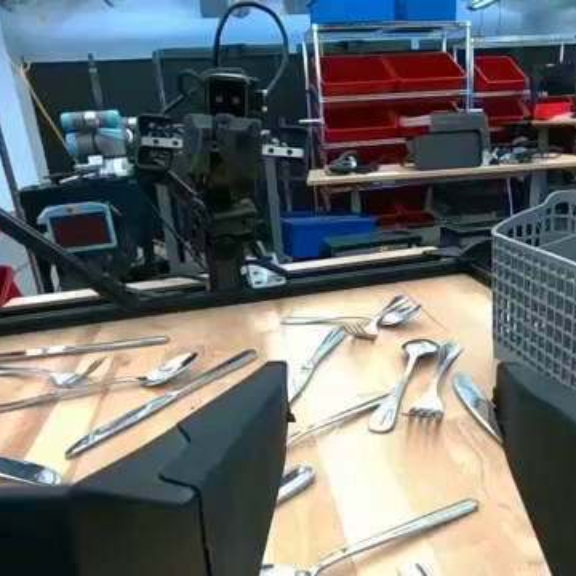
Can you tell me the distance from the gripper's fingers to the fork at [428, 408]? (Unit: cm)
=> 35 centimetres
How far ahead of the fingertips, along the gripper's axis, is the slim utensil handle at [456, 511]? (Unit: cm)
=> 16 centimetres
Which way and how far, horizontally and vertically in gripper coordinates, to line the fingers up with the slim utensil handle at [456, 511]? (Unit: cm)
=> Right by 6 centimetres, down by 19 centimetres
